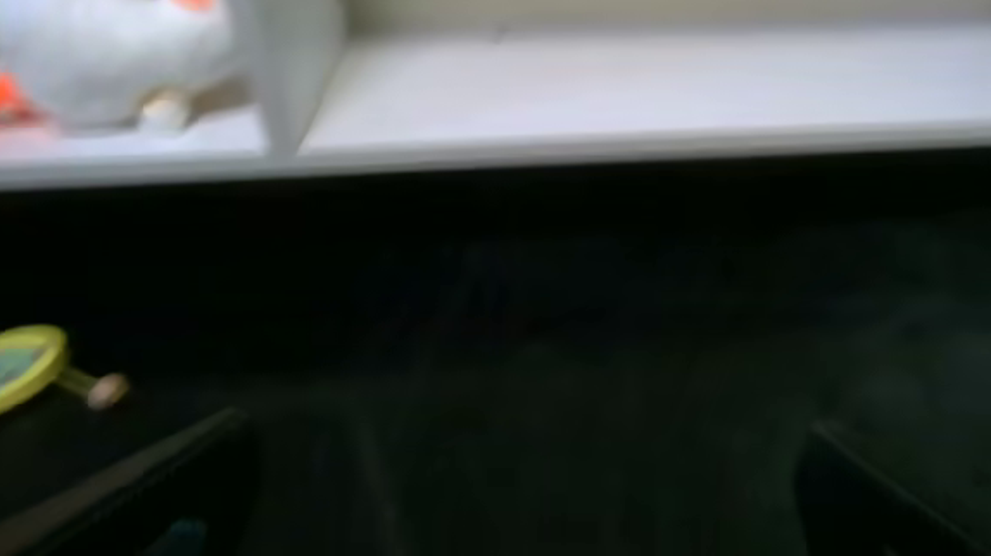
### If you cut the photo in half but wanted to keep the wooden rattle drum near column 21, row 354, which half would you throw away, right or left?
right

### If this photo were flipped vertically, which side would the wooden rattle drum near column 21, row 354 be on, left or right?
left

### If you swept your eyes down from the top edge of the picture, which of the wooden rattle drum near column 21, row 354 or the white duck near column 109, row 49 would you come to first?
the white duck

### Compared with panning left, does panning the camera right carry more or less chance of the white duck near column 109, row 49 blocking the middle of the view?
less

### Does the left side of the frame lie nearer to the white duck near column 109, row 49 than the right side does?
yes

